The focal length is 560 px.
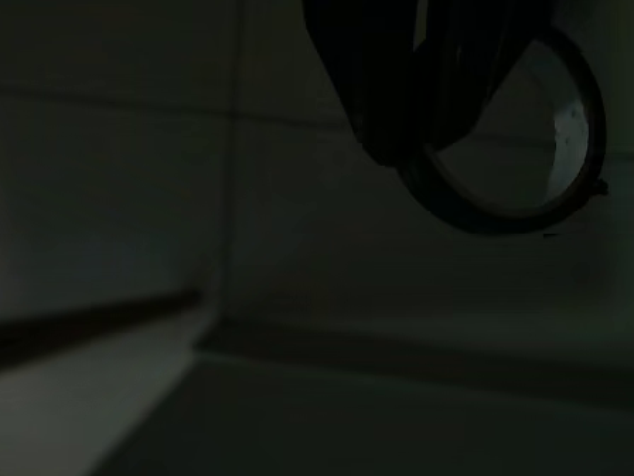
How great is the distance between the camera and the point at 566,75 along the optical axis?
0.326ft

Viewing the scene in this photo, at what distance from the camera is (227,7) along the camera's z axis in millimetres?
693

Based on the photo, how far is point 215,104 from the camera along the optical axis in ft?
2.402

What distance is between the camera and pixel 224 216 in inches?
30.24

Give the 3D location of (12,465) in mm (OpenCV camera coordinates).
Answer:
(-496, 371, 963)

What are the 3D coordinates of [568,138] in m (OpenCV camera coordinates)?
(0.047, -0.019, 0.101)

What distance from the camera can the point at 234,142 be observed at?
2.420ft

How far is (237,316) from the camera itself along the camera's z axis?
0.792 metres

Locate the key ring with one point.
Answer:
(513,148)

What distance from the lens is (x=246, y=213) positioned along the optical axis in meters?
0.757

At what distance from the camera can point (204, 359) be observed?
0.683m
